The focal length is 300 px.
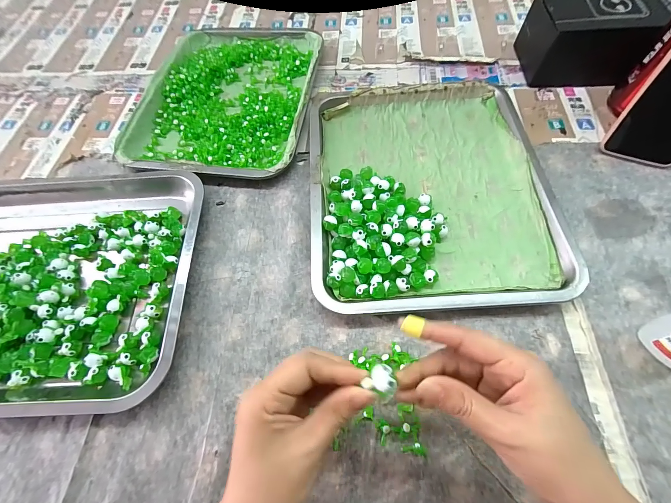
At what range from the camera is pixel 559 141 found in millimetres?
378

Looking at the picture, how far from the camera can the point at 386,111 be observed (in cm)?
41.7

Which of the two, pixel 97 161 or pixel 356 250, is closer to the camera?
pixel 356 250

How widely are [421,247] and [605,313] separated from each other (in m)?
0.180

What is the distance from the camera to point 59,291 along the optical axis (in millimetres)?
307

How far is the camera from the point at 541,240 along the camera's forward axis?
316 millimetres

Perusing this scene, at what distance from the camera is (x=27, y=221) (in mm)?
371

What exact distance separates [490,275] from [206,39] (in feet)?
1.876

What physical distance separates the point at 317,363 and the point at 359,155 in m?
0.285

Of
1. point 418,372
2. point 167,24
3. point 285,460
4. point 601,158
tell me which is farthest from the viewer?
point 167,24

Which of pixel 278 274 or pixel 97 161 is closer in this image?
pixel 278 274

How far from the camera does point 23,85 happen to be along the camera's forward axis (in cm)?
49.7

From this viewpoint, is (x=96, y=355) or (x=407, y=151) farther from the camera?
(x=407, y=151)

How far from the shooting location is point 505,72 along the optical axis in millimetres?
445

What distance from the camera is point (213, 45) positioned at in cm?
50.5

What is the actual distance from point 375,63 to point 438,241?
323mm

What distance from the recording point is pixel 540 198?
0.325 metres

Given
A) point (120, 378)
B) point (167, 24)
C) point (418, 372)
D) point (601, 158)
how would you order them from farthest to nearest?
point (167, 24), point (601, 158), point (120, 378), point (418, 372)

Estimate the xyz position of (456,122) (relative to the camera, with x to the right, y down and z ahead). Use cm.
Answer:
(16.3, -17.3, 40.2)

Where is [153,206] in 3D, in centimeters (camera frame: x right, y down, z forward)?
(-22.2, -5.5, 36.7)

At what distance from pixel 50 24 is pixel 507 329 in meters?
0.916

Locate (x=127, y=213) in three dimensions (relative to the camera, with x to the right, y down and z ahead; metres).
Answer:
(-0.243, -0.045, 0.351)

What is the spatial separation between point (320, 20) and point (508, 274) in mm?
529
